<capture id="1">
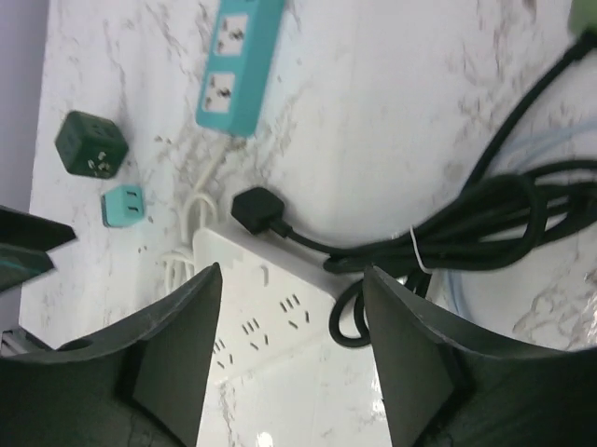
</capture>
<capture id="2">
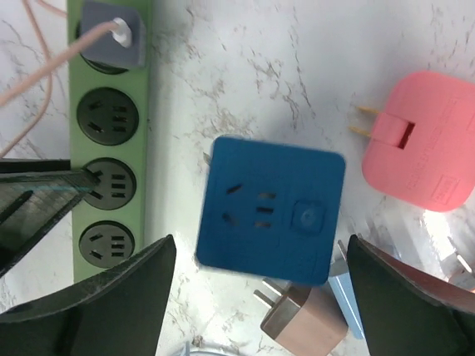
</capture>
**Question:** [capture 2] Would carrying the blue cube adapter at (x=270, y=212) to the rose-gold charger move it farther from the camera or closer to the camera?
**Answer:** farther

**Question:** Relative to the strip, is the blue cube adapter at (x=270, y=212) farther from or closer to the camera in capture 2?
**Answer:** closer

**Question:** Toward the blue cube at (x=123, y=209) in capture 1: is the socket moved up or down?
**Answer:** up

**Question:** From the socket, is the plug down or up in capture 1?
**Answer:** up

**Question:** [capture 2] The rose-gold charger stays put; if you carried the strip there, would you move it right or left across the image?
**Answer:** right

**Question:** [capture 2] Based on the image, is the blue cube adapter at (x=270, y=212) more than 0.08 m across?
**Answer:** no

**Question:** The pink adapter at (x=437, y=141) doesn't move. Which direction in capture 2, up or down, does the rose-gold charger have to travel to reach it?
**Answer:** up

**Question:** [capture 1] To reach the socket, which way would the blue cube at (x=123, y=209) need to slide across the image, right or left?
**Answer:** right

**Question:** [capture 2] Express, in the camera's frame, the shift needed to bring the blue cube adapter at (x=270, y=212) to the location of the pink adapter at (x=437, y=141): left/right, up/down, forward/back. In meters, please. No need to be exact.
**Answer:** 0.08 m right, 0.03 m up, 0.03 m forward

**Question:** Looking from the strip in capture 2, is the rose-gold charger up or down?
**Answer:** down

